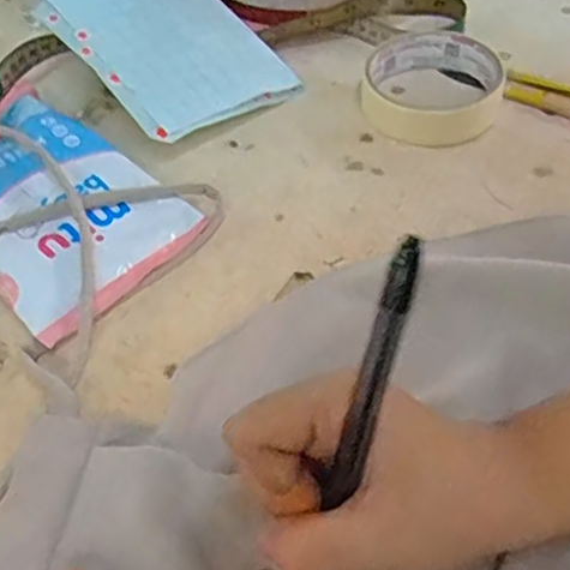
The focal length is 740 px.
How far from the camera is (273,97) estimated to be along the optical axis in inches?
18.34

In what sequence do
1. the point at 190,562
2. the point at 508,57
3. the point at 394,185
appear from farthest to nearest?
the point at 508,57, the point at 394,185, the point at 190,562

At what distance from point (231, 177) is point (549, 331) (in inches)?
7.59

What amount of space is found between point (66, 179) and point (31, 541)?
0.609ft

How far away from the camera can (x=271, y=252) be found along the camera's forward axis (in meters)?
0.394

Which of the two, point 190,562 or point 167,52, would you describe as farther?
point 167,52

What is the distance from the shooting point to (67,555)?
11.37 inches

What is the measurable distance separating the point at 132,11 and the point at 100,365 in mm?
249

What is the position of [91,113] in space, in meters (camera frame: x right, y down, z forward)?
(-0.125, -0.111, 0.477)

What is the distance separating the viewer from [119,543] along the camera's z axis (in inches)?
11.27

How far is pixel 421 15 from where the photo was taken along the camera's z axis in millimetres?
525

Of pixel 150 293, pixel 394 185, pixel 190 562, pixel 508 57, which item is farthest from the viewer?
pixel 508 57

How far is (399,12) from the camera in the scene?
52.4 cm

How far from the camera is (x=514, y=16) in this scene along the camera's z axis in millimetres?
530

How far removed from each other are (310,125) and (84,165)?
0.459 ft

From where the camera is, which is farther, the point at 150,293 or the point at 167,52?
the point at 167,52

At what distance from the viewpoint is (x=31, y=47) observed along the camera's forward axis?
0.473 meters

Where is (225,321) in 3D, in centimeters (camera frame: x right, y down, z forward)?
(-3.0, 1.8, 36.7)

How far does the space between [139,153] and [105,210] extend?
2.67 inches

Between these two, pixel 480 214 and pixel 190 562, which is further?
pixel 480 214

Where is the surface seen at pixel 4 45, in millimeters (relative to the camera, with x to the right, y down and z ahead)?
(-203, -174, 530)

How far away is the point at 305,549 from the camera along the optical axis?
237mm

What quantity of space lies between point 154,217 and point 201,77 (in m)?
0.107
